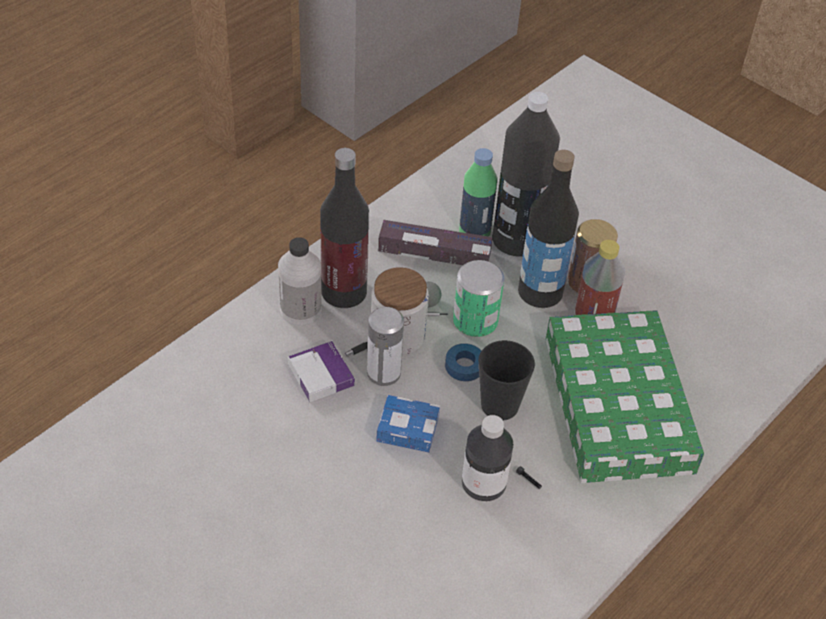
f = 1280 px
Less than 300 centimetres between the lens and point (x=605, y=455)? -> Yep
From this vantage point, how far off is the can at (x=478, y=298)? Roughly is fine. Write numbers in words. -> One hundred ninety-nine centimetres
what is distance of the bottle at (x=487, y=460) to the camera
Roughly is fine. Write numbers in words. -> One hundred seventy-eight centimetres
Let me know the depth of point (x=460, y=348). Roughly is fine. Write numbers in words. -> Two hundred two centimetres
